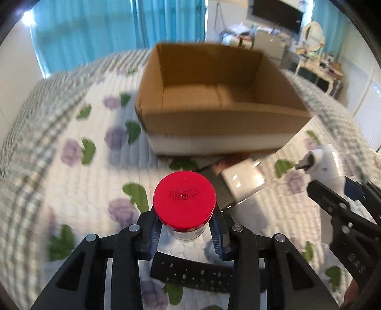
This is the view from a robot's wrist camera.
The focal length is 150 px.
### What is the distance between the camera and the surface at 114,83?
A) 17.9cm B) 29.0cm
B

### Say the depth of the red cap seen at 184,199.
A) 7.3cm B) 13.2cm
A

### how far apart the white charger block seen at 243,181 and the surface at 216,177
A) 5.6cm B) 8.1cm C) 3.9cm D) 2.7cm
C

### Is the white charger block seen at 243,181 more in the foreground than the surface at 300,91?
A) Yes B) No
A

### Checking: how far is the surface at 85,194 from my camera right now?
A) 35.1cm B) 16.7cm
B

